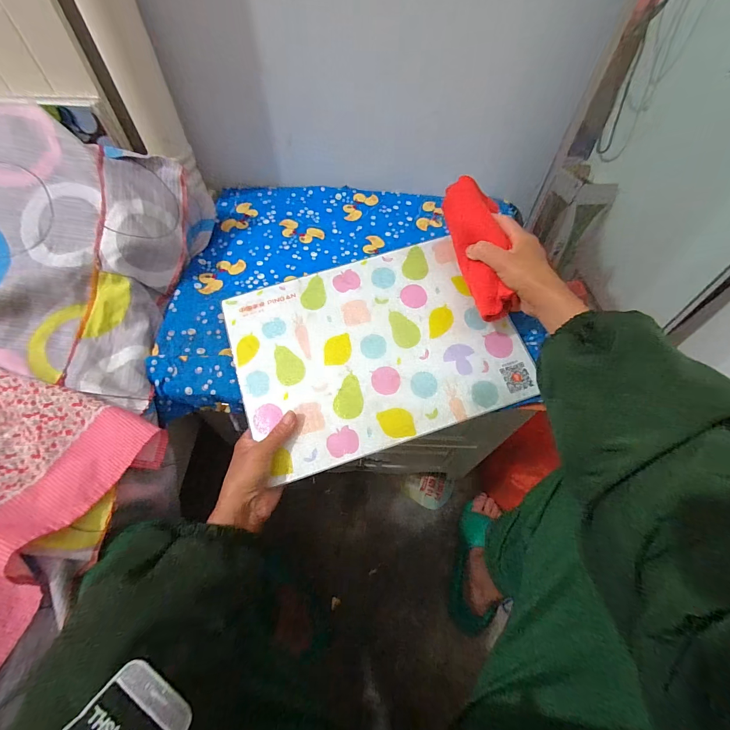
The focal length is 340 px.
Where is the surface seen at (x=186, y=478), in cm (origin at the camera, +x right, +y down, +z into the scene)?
(-29.9, 18.9, 57.1)

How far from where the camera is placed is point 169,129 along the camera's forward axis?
49.9 cm

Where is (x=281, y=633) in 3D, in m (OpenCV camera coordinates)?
(-0.160, 0.514, 0.653)

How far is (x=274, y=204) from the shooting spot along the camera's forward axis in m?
0.59

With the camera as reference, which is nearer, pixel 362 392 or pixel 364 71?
pixel 362 392

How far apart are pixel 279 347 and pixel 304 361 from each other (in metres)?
0.04

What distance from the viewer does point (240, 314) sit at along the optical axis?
17.35 inches

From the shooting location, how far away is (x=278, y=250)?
529 millimetres

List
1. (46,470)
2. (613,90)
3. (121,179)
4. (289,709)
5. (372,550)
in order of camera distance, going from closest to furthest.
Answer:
(46,470) < (121,179) < (289,709) < (372,550) < (613,90)

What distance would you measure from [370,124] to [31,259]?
1.640 ft

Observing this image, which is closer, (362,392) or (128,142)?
(362,392)

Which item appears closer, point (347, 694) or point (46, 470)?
point (46, 470)

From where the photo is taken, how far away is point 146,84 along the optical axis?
448mm

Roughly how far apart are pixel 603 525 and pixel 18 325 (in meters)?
0.63

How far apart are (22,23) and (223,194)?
0.28 m

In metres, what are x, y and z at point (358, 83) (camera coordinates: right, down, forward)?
(-0.009, -0.417, 0.505)

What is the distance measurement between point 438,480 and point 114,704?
2.336 ft

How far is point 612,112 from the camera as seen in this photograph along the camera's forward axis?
1.07 m

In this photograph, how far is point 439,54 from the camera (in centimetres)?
47.4

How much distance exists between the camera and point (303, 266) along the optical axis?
51.3 centimetres

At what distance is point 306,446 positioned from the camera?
38.6 centimetres

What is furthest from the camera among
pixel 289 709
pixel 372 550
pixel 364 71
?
pixel 372 550

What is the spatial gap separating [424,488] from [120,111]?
0.90 m
